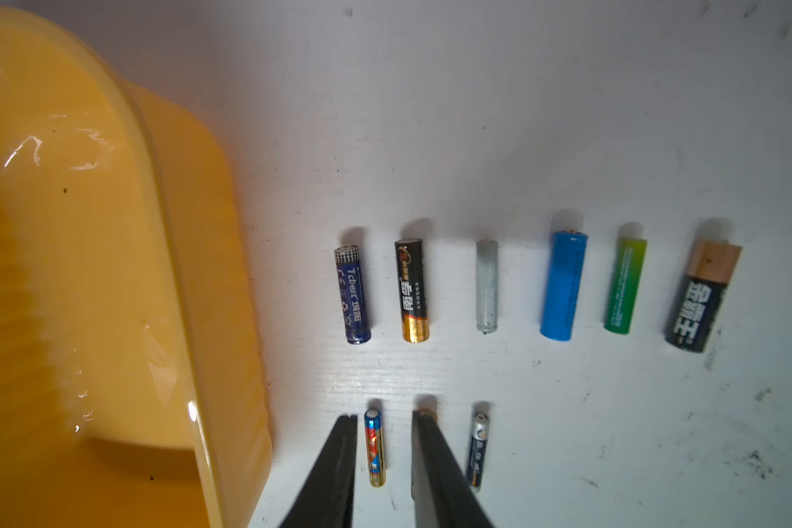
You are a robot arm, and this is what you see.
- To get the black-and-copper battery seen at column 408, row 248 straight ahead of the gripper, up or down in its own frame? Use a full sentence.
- To aim directly at the black-and-copper battery seen at column 408, row 248, the end effector must shift, in its own frame, up.
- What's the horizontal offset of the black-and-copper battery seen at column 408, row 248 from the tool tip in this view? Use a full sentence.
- The left/right displacement of the black-and-copper battery seen at column 408, row 248 relative to the tool tip is 1.3 cm right.
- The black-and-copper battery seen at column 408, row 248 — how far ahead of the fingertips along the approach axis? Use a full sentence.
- Projected onto the approach axis, the distance from the fingertips to the black-and-copper battery seen at column 408, row 248 comes to 6.8 cm.
